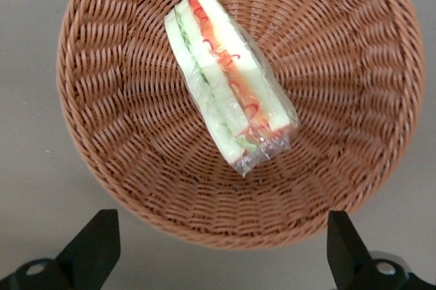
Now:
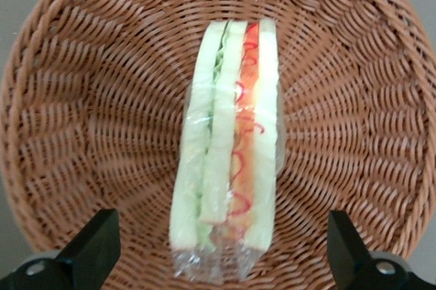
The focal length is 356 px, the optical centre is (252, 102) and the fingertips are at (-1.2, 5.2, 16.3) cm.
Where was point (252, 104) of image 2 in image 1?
[220, 45]
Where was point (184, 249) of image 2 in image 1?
[237, 159]
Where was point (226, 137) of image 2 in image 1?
[220, 79]
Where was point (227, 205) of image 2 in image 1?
[244, 116]
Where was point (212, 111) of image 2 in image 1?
[200, 69]
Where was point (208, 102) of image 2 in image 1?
[194, 66]
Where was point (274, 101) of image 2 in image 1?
[234, 31]
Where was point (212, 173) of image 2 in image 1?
[224, 105]
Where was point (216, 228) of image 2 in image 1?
[247, 133]
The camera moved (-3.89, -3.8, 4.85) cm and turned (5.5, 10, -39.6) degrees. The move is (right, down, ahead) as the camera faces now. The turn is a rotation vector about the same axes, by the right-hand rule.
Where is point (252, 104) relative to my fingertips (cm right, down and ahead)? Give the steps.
In image 1: (220, 45)
Lens distortion: small
Corrected for the turn = (220, 45) rotated by (-5.5, -10, 39.6) degrees = (195, 48)
Shift in x = 195 - 252 = -57 px
Pixels from centre = 195 - 252 = -57 px
Depth = (focal length * move right - pixels from centre * move ahead) / shift = (356 * (-3.89) - (-57) * 4.85) / (-57) = (-1384.84 - (-276.45)) / (-57) = -1108.39 / (-57) = 19.4 cm
Right of the camera = (x - centre x) * depth / focal length = (252 - 252) * 19.4 / 356 = 0.0 cm
Down from the camera = (y - centre y) * depth / focal length = (104 - 102) * 19.4 / 356 = 0.1 cm
Offset = (right, down, depth) - fingertips = (0.0, 0.1, 19.4) - (-1.2, 5.2, 16.3) = (1.2, -5.1, 3.1) cm
Between the fingers? no
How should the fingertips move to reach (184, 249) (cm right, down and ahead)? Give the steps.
In image 1: (237, 159)
Lens distortion: small
Corrected for the turn = (237, 159) rotated by (-5.5, -10, 39.6) degrees = (131, 149)
Shift in y = 149 - 249 = -100 px
Pixels from centre = 149 - 102 = 47 px
Depth = (focal length * move down - pixels from centre * move ahead) / shift = (356 * (-3.8) - 47 * 4.85) / (-100) = (-1352.8 - 227.95) / (-100) = -1580.75 / (-100) = 15.8 cm
Right of the camera = (x - centre x) * depth / focal length = (184 - 252) * 15.8 / 356 = -3.0 cm
Down from the camera = (y - centre y) * depth / focal length = (249 - 102) * 15.8 / 356 = 6.5 cm
Offset = (right, down, depth) - fingertips = (-3.0, 6.5, 15.8) - (-1.2, 5.2, 16.3) = (-1.8, 1.3, -0.5) cm
Between the fingers? maybe
